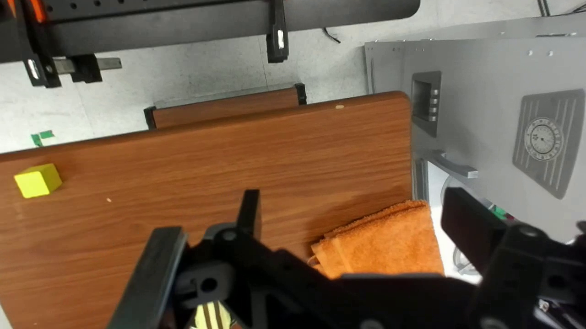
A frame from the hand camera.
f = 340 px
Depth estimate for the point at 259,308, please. 98 millimetres
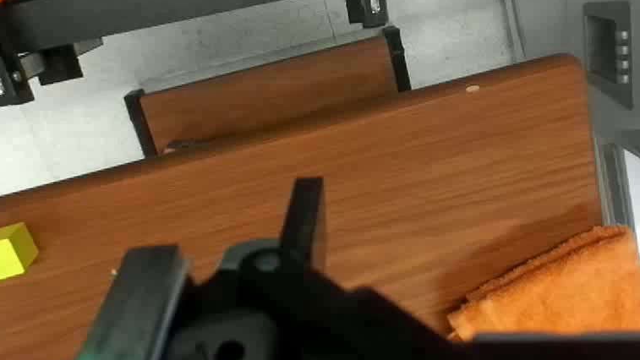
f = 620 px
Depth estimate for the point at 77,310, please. 544 millimetres
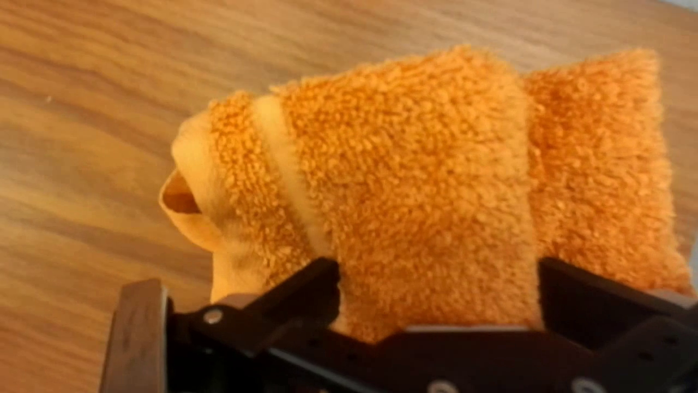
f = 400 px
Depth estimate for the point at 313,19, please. 164 millimetres
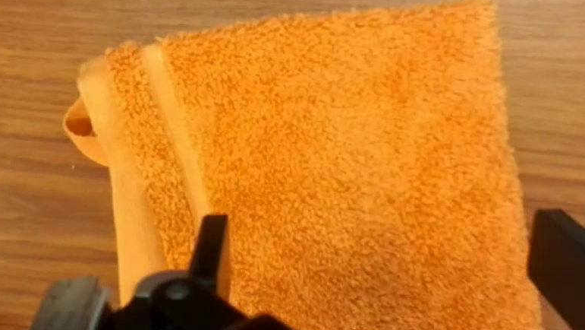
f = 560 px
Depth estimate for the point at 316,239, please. 257 millimetres
